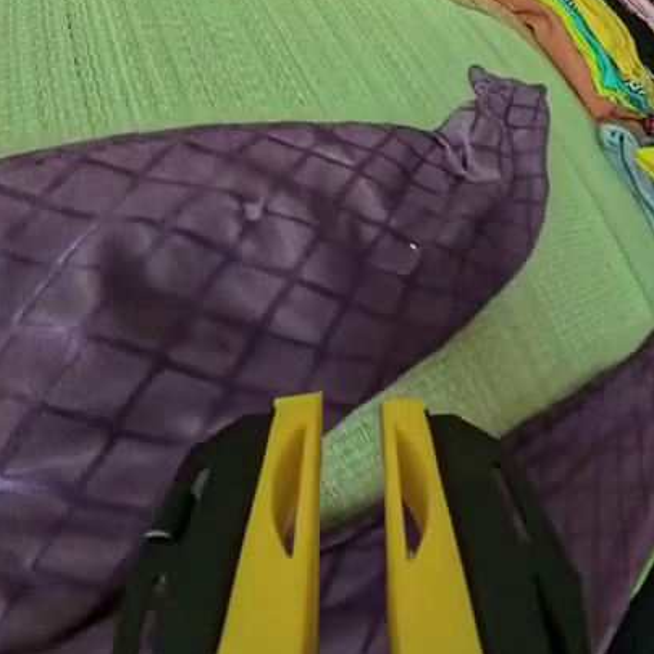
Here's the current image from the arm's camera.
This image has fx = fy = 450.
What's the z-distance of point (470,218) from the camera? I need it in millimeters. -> 448 mm.
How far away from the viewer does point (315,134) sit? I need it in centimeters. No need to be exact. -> 40 cm.
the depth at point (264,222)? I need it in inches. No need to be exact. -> 13 in.
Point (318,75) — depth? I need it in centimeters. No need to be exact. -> 47 cm.
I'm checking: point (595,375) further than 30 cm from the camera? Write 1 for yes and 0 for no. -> 1
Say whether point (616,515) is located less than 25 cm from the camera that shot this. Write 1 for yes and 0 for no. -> 0
